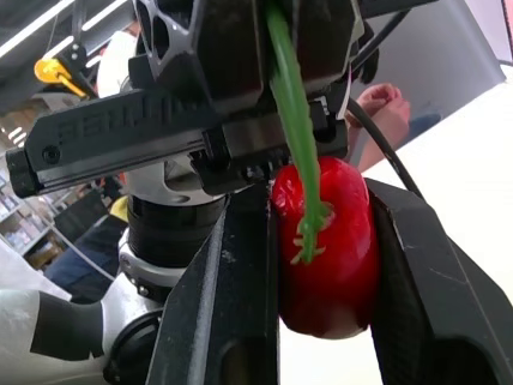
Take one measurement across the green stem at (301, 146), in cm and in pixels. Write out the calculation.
Real size ≈ 3.4 cm
Edge pixels: (286, 20), (314, 256)
Apparent size = √((314 - 286)² + (256 - 20)²) = 238 px
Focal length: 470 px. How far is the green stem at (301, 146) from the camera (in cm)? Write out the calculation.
Depth = focal length · real size / apparent size = 470 · 3.4 / 238 = 6.7 cm
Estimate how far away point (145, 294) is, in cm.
27.3
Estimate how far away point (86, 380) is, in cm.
26.6
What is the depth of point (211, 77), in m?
0.065
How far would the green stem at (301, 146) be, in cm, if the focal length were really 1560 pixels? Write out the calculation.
Depth = focal length · real size / apparent size = 1560 · 3.4 / 238 = 22.3 cm
